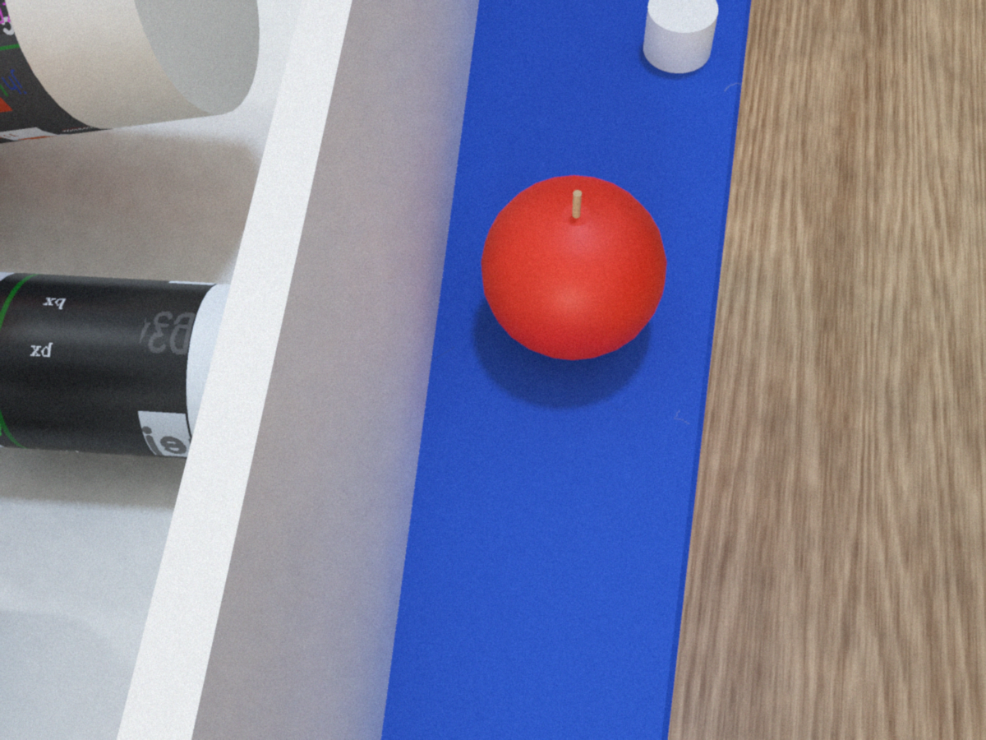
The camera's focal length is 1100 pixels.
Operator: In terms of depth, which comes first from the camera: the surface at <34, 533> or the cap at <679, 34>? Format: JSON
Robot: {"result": "surface at <34, 533>"}
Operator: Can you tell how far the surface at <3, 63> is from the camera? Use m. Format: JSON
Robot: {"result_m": 0.317}
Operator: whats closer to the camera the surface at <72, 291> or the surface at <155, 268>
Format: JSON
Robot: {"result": "surface at <72, 291>"}
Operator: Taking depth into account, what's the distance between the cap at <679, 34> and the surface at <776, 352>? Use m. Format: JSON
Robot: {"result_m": 0.718}
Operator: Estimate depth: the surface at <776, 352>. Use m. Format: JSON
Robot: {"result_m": 1.096}
